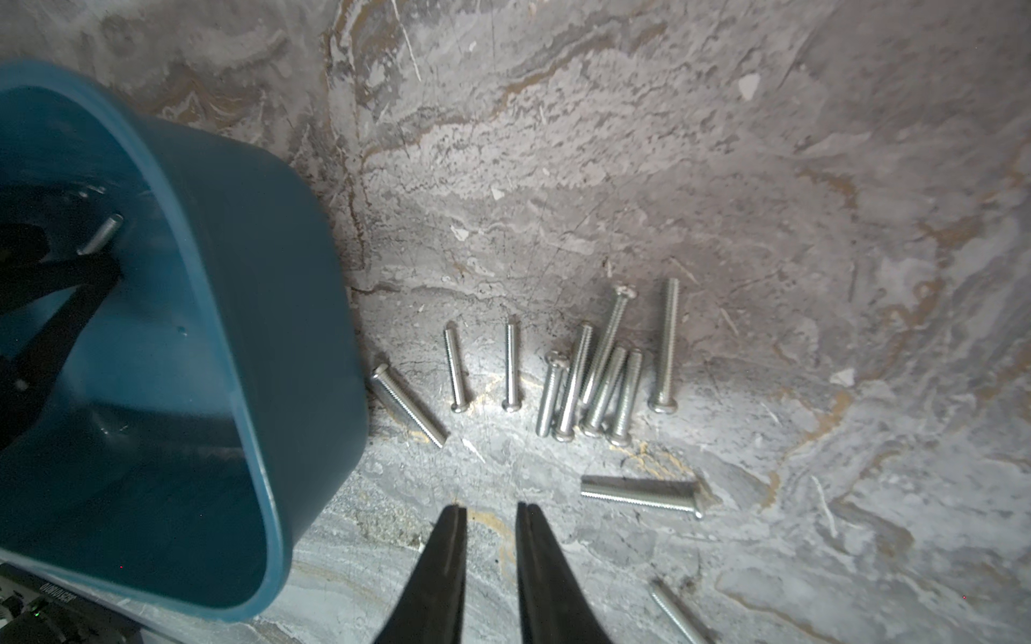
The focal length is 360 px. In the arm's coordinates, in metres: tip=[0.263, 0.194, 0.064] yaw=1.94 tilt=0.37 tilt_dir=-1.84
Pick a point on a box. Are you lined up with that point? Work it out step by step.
Box: pixel (267, 312)
Going straight down, the gripper lands at: (536, 423)
Error right in the image ≈ -0.073 m
Error up in the image ≈ 0.047 m
Image right, in the arm's axes = (cos(yaw), sin(yaw)) = (cos(1.94), sin(1.94)) = (-0.361, 0.933)
Image up, in the arm's axes = (-sin(yaw), cos(yaw)) = (-0.933, -0.361)
Move = error right × image right + error up × image up = -0.073 × (-0.361, 0.933) + 0.047 × (-0.933, -0.361) = (-0.017, -0.085) m
Target = tip + move = (0.263, 0.194) + (-0.017, -0.085) = (0.246, 0.109) m
Distance to move = √((-0.017)² + (-0.085)²) = 0.087 m
Lined up (within 0.02 m)? 0.087 ≥ 0.02, so no
